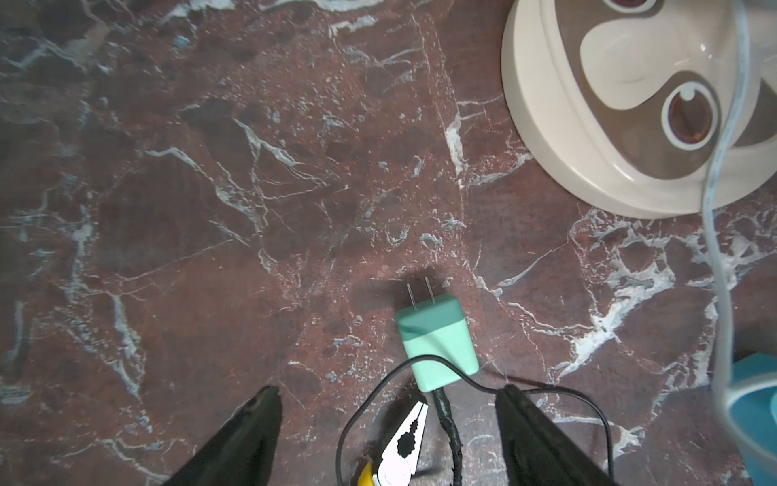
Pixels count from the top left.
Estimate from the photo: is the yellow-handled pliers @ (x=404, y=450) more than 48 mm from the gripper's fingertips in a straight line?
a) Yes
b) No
a
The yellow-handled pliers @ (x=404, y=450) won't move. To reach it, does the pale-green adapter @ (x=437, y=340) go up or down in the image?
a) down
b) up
a
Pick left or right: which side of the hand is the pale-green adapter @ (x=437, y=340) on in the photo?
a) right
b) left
a
